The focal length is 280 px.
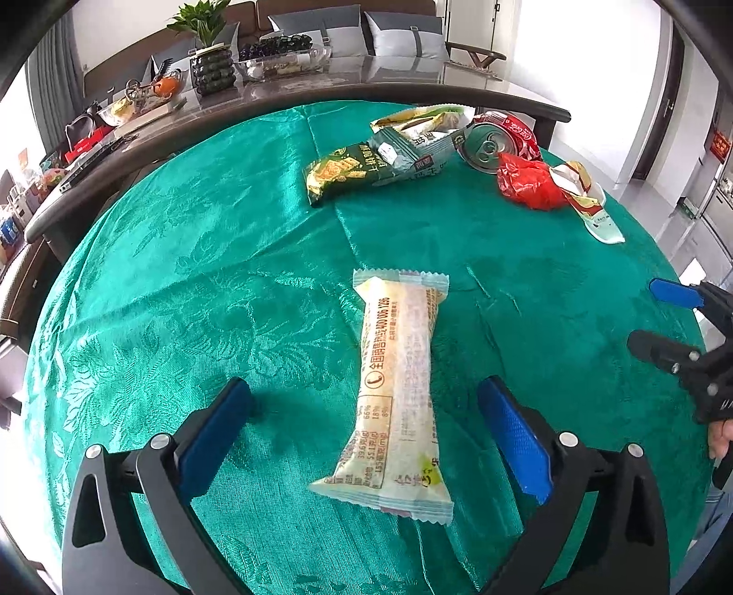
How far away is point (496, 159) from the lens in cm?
21.0

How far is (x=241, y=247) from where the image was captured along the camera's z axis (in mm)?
159

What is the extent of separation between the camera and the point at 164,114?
37.4cm

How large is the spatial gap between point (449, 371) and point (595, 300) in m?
0.122

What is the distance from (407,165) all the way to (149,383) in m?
0.202

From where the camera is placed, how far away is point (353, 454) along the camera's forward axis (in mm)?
69

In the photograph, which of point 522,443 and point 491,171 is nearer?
point 522,443

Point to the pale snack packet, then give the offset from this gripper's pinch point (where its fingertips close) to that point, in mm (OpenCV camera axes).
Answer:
(396, 389), offset (9, -10, -51)

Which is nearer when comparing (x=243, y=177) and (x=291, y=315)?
(x=291, y=315)

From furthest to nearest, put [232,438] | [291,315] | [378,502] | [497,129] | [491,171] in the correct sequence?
[491,171] > [497,129] > [291,315] > [232,438] > [378,502]

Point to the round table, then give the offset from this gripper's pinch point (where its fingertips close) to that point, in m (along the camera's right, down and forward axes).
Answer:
(183, 284), offset (-0.108, -0.048, 0.012)

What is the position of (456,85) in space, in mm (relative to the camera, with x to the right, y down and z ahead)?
(169, -414, 384)

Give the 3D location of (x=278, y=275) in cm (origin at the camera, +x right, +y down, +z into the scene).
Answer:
(-4.7, -1.7, 14.5)

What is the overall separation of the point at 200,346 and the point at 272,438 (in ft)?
0.194

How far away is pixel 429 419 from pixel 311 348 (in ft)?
0.210

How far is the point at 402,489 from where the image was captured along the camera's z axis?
61mm

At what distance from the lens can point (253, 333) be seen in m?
0.125

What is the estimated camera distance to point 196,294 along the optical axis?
0.455 feet

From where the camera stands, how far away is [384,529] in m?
0.076

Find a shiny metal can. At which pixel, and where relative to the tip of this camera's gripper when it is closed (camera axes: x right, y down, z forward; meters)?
(497, 142), offset (0.118, -0.181, 0.068)
